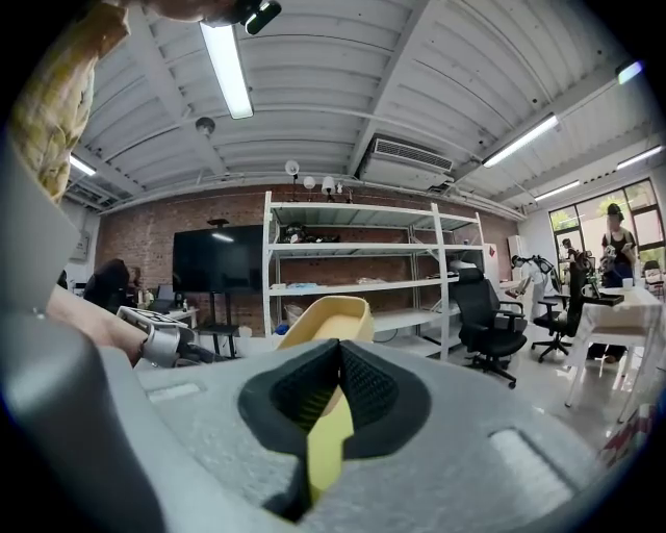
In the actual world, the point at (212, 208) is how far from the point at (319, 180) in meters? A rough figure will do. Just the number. 1.8
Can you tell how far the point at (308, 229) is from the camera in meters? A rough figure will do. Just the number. 2.3
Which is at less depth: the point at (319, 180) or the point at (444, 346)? point at (444, 346)
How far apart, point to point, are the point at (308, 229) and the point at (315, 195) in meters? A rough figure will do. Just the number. 0.6
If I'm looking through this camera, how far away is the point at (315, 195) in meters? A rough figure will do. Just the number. 2.4
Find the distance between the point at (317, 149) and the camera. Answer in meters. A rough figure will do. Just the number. 2.1
